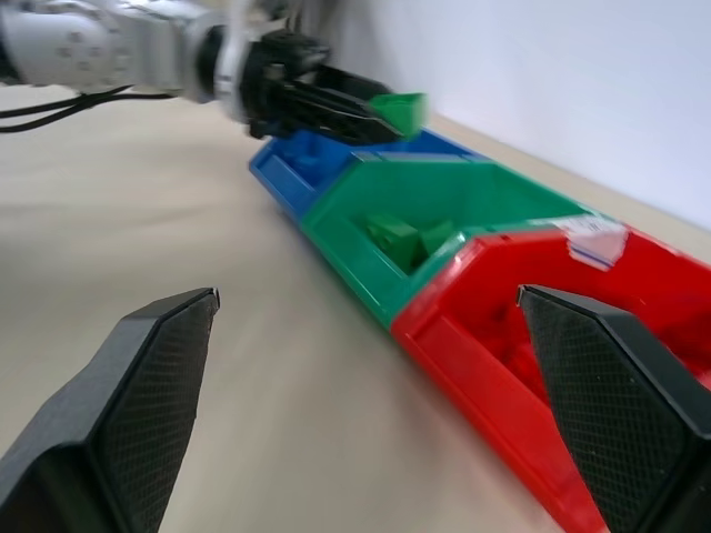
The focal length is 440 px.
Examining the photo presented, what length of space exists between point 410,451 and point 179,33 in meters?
0.277

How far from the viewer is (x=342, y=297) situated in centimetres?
29.2

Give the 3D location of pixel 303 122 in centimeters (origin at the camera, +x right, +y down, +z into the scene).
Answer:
(-2.9, -9.1, 28.1)

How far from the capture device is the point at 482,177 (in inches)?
14.85

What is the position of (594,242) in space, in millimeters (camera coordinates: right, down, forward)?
(153, -14, 271)

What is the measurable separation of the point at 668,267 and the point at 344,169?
216 mm

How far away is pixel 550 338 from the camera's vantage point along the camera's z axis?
90 millimetres

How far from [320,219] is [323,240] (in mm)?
18

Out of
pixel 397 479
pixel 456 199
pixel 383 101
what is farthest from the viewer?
pixel 456 199

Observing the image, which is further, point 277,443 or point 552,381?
point 277,443

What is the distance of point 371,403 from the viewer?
0.705 feet

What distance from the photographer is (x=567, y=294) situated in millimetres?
91

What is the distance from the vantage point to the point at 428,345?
0.219 metres

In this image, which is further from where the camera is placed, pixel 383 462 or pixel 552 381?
pixel 383 462

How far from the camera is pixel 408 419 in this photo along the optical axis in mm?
210

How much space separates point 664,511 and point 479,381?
141 mm

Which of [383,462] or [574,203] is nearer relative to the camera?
[383,462]

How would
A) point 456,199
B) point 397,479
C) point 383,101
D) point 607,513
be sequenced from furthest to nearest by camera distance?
point 456,199, point 383,101, point 397,479, point 607,513

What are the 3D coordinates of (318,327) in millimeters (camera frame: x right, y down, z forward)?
(-18, 37, 261)

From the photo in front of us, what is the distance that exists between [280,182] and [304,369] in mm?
176

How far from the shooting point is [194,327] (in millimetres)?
87

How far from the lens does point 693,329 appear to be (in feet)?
0.851
